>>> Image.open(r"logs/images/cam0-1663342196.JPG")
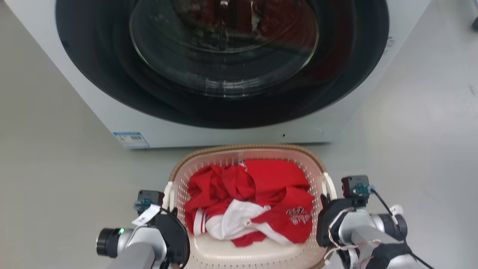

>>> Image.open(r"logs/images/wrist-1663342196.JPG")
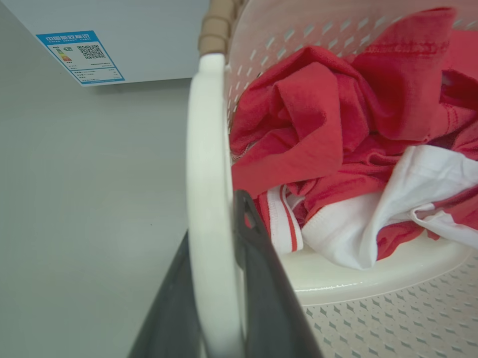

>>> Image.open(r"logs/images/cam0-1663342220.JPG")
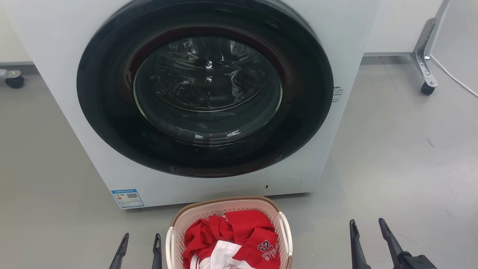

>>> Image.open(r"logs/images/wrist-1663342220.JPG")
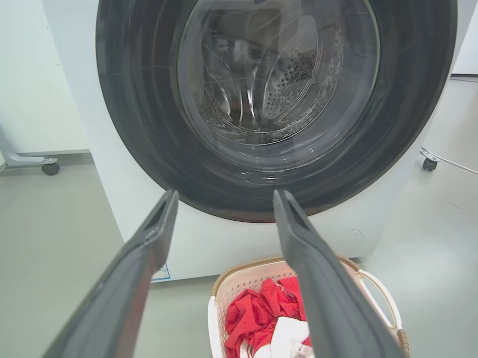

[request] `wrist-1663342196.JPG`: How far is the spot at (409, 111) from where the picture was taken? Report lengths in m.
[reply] 0.137 m.
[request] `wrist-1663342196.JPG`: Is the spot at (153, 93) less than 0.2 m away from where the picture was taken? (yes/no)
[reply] No.
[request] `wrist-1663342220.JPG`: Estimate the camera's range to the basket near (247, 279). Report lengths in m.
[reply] 0.480 m, roughly.
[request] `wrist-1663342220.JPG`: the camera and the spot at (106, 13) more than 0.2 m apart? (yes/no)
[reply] Yes.
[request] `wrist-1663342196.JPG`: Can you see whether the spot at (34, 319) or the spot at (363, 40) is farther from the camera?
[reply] the spot at (34, 319)
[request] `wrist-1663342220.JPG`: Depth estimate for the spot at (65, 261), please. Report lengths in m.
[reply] About 0.622 m from the camera.
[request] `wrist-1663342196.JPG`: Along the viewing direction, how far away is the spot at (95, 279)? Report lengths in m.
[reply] Roughly 0.336 m.
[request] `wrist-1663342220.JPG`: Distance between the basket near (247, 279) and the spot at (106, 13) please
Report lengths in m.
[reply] It's about 0.472 m.
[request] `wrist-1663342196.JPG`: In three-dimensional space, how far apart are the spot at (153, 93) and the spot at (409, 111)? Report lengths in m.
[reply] 0.380 m or so.
